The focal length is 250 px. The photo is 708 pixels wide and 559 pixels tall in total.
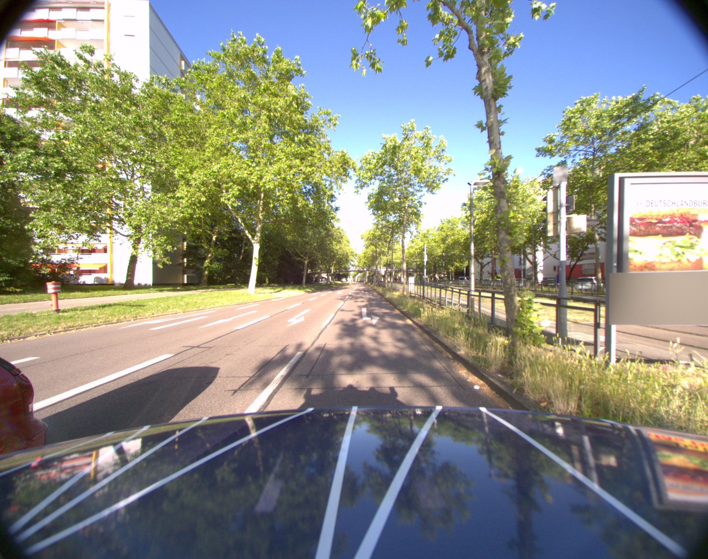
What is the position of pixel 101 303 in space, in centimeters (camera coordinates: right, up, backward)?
(-1398, -118, -1371)

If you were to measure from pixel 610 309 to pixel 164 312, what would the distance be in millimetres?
15826

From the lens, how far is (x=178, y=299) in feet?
53.1

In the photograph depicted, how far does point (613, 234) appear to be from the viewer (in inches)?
128

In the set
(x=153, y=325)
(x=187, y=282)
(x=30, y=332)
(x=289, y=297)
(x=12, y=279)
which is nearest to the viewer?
(x=30, y=332)

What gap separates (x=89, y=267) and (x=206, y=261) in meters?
16.4

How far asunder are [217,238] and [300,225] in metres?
14.5

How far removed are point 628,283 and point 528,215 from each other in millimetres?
1636

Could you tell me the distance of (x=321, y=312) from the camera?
13247mm

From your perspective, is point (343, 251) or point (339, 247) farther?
point (343, 251)

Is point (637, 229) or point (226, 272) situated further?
point (226, 272)

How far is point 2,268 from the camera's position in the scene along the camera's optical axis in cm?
1323

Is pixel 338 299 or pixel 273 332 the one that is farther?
pixel 338 299

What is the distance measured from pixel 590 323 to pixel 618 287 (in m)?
0.64

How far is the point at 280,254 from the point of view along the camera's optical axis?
5471 cm

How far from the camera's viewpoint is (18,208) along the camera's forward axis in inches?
554

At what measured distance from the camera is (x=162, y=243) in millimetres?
17160

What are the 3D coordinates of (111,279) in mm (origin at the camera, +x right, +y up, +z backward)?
(-33429, 406, -34109)

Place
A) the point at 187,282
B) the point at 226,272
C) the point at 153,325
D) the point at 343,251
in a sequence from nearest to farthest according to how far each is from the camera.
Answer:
the point at 153,325, the point at 226,272, the point at 187,282, the point at 343,251

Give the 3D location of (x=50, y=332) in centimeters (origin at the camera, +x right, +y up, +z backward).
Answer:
(-996, -164, -811)

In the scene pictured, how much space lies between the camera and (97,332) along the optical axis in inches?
354

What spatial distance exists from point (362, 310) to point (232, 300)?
10.7m

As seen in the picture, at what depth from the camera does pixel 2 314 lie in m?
10.0
